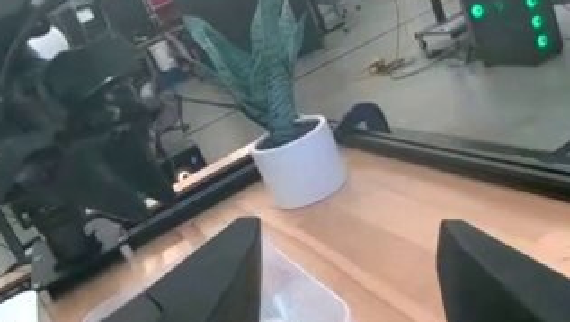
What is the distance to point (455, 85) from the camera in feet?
12.539

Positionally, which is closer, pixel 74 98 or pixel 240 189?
pixel 74 98

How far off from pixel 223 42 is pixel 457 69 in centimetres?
372.1

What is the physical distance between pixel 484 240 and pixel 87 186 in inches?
15.63

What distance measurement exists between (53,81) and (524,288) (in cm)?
42.9

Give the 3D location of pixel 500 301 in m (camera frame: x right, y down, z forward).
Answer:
(0.029, 0.019, 0.078)

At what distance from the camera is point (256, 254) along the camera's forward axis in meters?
0.092

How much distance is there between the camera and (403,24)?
465.8 centimetres

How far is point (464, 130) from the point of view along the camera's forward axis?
10.178 ft

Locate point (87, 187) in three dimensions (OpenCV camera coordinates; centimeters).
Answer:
(-15.0, 2.0, 44.6)

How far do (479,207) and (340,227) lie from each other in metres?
0.137

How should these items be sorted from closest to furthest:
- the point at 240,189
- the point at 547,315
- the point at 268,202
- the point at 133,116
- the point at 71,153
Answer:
the point at 547,315
the point at 71,153
the point at 133,116
the point at 268,202
the point at 240,189

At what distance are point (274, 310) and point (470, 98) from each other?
3335 millimetres

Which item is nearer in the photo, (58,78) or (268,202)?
(58,78)

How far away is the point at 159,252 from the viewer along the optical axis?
2.327 ft

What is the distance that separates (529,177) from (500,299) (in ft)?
1.451

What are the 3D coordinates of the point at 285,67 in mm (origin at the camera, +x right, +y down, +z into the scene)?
(0, -103, 641)

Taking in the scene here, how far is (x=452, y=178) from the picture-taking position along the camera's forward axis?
570 mm

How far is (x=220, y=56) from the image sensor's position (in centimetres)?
66.0

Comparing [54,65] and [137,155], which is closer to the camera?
[54,65]

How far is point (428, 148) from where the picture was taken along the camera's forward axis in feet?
2.080

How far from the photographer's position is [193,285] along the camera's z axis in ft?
0.254

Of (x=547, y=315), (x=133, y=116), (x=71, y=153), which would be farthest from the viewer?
(x=133, y=116)
